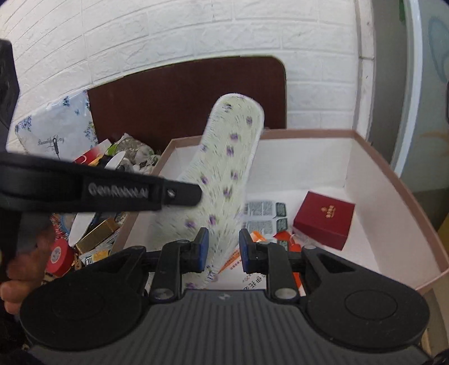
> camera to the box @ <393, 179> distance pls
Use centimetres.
19.2 centimetres
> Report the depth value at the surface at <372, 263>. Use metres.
0.224 metres
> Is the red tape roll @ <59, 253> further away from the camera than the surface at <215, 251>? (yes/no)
yes
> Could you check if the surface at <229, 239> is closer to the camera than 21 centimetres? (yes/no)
yes
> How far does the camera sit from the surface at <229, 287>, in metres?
0.212 metres
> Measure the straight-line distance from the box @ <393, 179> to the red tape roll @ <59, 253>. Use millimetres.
525 millimetres
